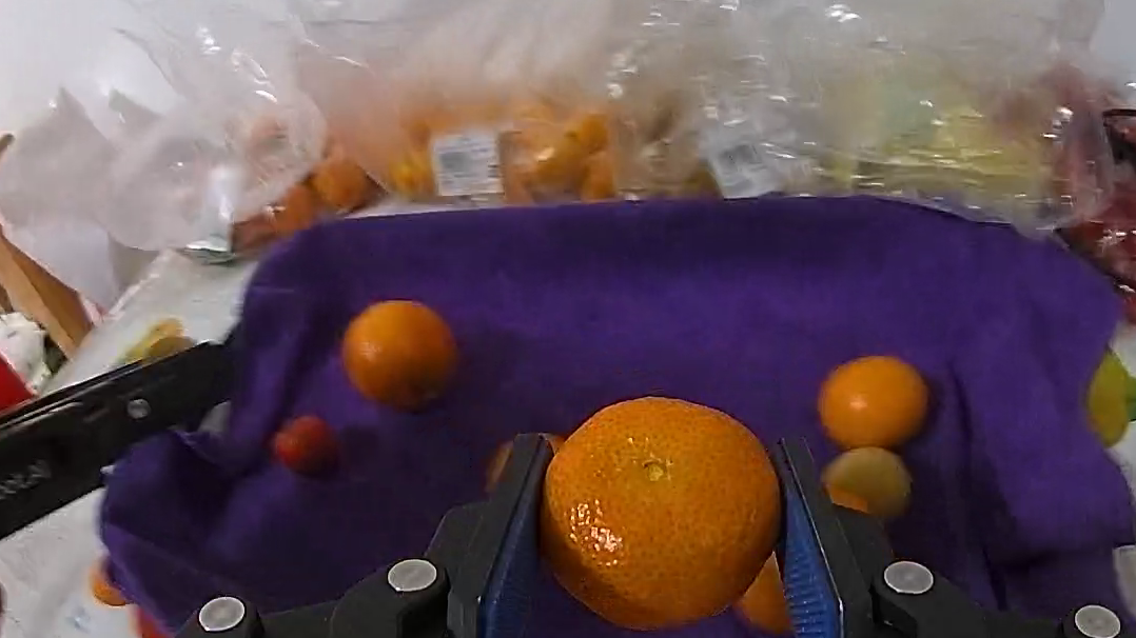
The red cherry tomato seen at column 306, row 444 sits 213mm from the camera.
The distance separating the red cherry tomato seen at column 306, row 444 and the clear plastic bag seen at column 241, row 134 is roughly 181mm.
